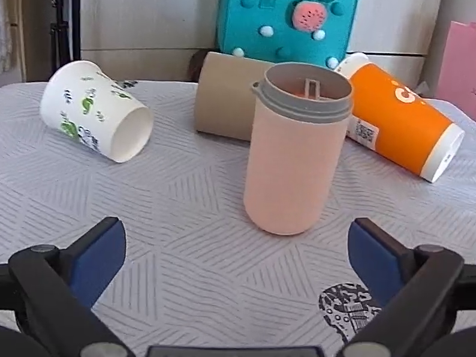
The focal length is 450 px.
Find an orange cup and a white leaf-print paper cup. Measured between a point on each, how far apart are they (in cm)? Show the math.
Orange cup: pixel (391, 122), depth ≈ 40.0 cm
White leaf-print paper cup: pixel (81, 103), depth ≈ 35.3 cm
Difference across the image ≈ 27.3 cm
Depth difference = 40.0 − 35.3 = 4.7 cm
Straight-line distance = √(difference across the image² + depth difference²) = √(27.3² + 4.7²) = 27.7 cm
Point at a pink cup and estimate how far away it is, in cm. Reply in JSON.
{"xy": [304, 103], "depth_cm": 26.1}
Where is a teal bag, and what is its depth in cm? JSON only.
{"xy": [274, 14], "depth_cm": 92.7}
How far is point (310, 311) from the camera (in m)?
0.256
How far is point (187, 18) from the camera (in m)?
1.092
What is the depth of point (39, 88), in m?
0.461
